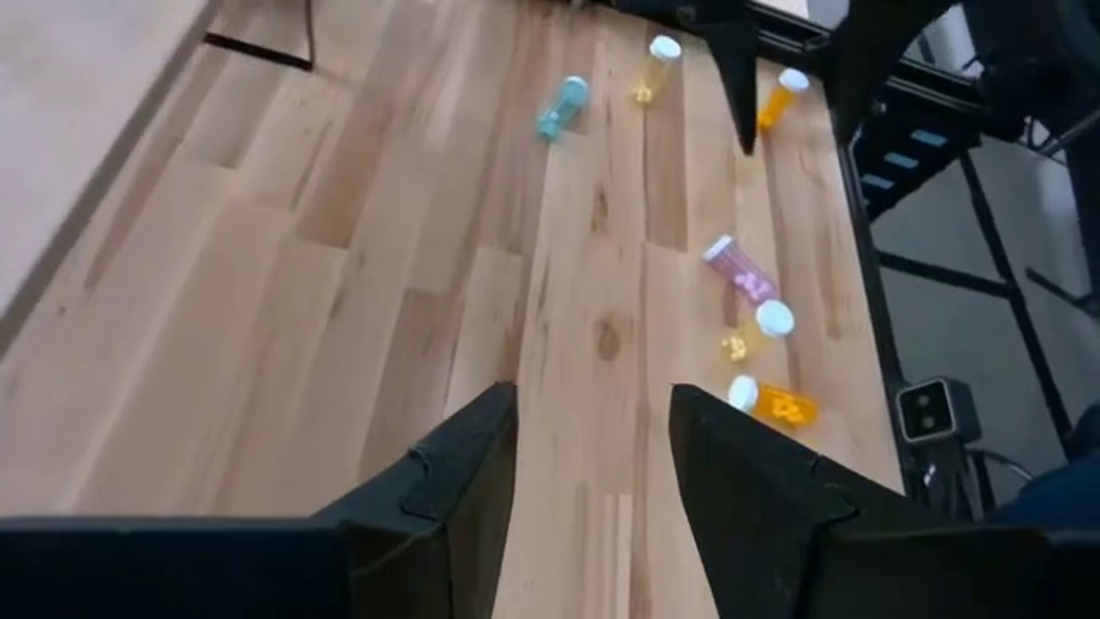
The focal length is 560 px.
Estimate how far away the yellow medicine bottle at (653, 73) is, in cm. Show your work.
True size ≈ 6.4 cm
Endpoints: (639, 101), (671, 38)
Apparent size = √((671 - 639)² + (101 - 38)²) = 71 px
Depth = focal length · true size / apparent size = 560 · 6.4 / 71 = 50.5 cm
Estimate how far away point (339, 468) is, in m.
0.335
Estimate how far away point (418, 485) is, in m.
0.065
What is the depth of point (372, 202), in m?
0.417
